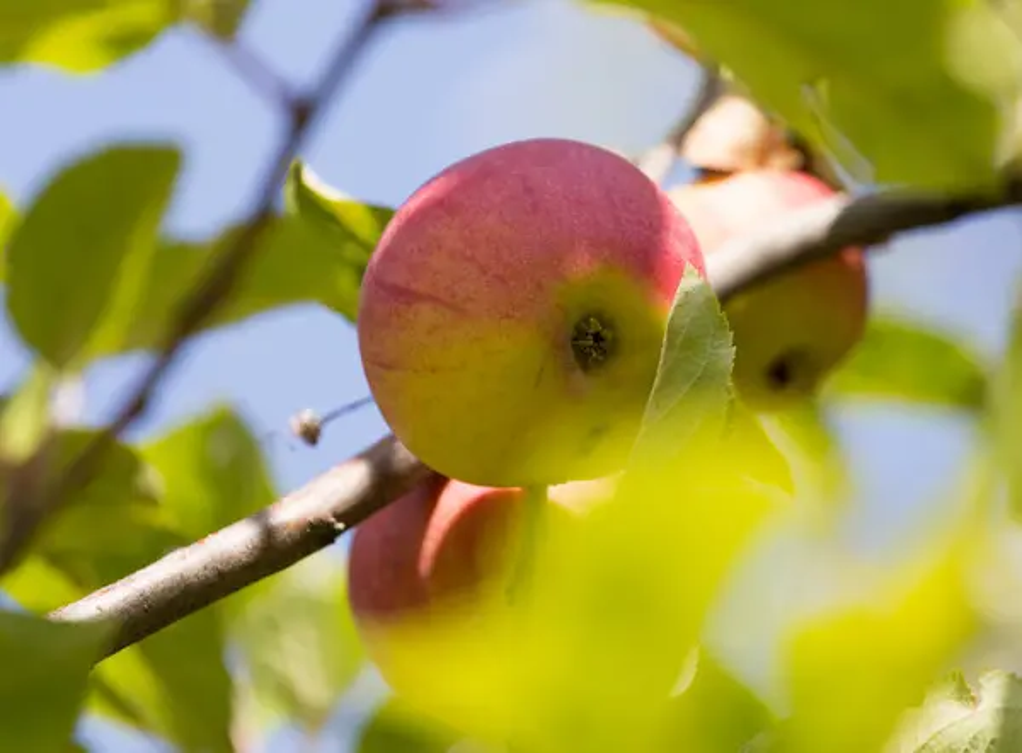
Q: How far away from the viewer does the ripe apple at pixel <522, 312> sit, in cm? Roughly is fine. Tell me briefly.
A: I'd say 41 centimeters.
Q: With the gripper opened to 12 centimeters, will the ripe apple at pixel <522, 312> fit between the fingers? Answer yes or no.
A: yes
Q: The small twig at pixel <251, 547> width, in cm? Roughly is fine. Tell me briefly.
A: roughly 1 centimeter
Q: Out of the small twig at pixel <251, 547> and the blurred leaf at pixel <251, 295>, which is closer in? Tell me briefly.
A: The small twig sits closer.
